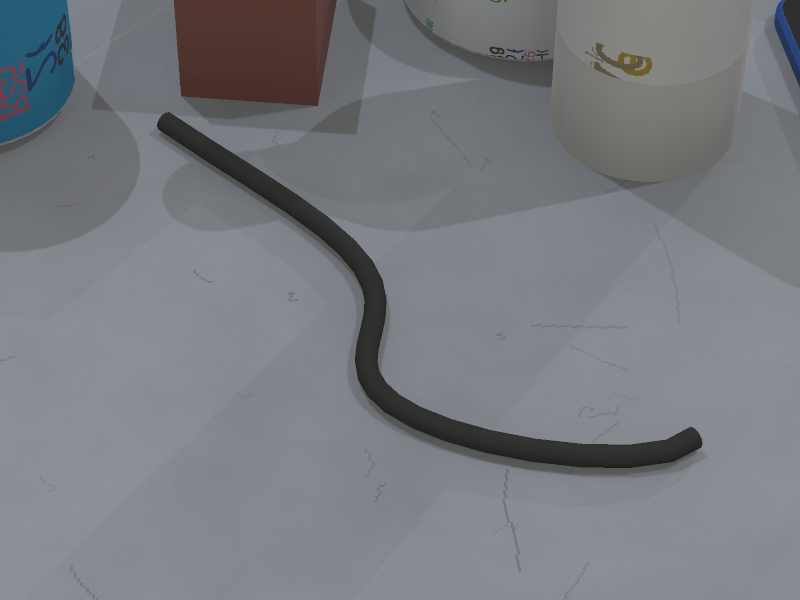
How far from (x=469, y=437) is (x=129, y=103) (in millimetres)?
180

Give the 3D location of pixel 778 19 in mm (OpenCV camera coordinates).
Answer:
(126, -93, 781)

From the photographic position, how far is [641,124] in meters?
0.72

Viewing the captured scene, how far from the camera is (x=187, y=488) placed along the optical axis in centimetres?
64.9

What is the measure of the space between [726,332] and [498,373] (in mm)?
70

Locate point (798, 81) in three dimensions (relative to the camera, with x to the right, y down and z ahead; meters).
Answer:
(0.130, -0.071, 0.766)

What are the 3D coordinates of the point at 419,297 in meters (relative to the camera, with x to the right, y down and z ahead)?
(0.006, -0.001, 0.700)

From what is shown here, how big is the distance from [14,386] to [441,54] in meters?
0.19

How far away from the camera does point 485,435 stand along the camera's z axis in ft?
2.15

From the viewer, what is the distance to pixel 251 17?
735mm

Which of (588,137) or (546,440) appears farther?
(588,137)

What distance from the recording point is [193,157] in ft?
2.43

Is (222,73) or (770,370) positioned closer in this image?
(770,370)

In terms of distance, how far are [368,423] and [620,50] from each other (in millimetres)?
137

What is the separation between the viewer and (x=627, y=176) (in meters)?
0.73

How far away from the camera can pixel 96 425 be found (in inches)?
26.16

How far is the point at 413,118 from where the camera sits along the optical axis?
75.5cm

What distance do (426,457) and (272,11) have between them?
6.32 inches

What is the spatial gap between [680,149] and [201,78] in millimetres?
155

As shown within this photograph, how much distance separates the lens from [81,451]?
2.158ft

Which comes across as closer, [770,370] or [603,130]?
[770,370]
